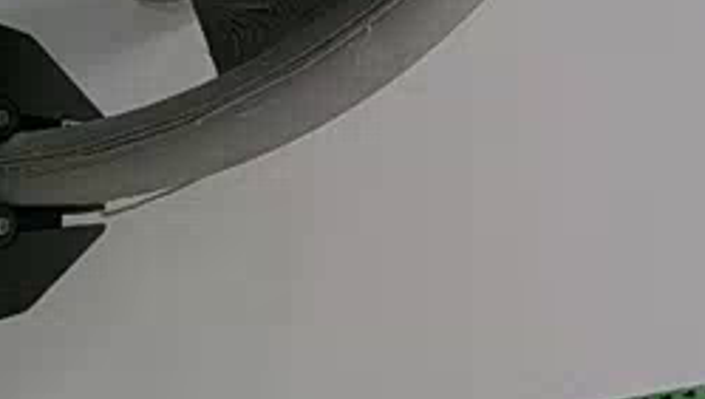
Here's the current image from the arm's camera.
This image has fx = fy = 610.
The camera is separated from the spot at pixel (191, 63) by 35.8 cm.
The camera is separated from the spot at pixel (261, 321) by 36.9 cm.
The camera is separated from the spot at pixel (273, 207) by 36.6 cm.
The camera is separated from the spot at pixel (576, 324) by 37.3 cm.
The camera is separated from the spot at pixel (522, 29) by 36.1 cm.
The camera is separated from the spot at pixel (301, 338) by 37.0 cm.
